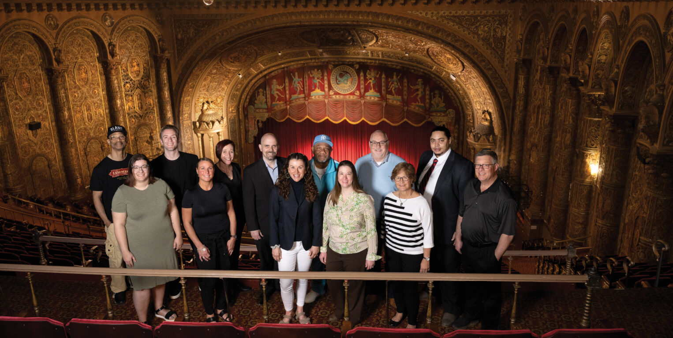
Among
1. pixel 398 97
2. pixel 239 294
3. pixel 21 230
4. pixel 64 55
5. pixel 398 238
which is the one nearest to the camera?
pixel 398 238

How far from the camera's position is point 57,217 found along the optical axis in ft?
38.0

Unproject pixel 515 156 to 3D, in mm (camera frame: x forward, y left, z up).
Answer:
(12625, -4552, 319)

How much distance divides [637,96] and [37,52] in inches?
512

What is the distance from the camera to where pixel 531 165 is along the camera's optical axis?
11.9 metres

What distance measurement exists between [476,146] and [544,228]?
3.48 metres

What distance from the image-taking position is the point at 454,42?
495 inches

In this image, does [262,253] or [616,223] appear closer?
[262,253]

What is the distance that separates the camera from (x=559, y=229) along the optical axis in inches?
412

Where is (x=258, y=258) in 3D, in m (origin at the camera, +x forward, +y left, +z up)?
(8.37, 1.32, -1.50)

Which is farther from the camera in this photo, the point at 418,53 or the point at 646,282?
the point at 418,53

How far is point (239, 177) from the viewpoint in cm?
483

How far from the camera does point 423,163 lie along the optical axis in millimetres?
4684

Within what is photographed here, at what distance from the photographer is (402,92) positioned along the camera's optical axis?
1670cm

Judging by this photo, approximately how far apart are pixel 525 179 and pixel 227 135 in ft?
31.9

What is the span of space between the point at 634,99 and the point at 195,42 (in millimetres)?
10829

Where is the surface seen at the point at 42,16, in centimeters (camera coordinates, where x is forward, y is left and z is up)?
(1199, 710, 369)

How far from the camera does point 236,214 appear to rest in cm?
480

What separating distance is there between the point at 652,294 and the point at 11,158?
13.2 meters

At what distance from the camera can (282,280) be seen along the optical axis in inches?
165

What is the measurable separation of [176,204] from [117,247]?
61cm

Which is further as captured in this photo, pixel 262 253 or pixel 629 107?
pixel 629 107

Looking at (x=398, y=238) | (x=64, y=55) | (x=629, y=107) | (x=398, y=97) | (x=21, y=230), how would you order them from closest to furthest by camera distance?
(x=398, y=238) → (x=629, y=107) → (x=21, y=230) → (x=64, y=55) → (x=398, y=97)
